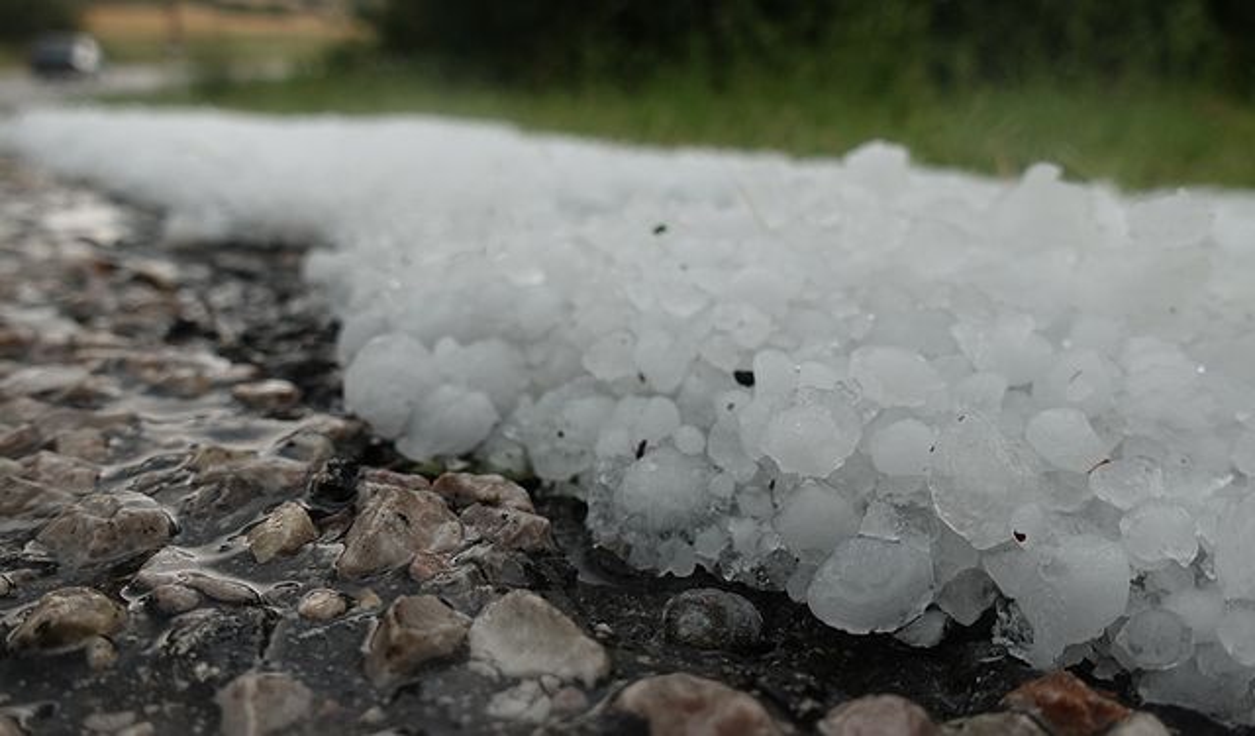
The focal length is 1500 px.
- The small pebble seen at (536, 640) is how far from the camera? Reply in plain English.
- I'd say 13.9 cm.
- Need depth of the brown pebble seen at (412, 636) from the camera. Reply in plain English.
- Close to 13.7 cm.
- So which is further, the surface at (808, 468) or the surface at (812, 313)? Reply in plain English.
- That would be the surface at (812, 313).
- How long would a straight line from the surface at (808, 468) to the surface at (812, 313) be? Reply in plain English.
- About 3.4 cm.
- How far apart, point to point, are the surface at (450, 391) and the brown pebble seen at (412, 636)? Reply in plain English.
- It comes to 5.5 cm.
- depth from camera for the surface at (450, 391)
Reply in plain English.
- Around 18.8 cm.
